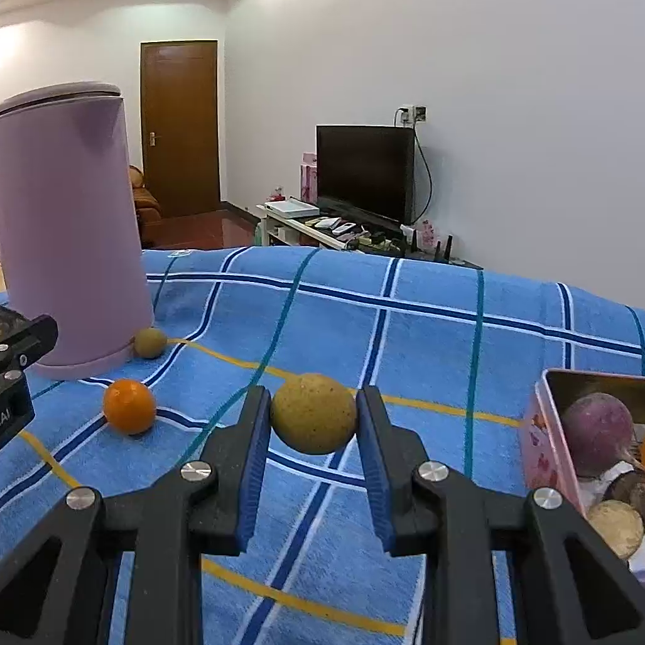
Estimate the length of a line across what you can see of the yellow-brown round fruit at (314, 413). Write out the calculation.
Actual span ≈ 2.5 cm
Edge pixels: (314, 373), (314, 455)
Span in the image = 455 - 373 = 82 px
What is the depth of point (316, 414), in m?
0.107
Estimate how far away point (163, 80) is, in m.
3.606
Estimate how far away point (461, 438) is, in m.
0.224
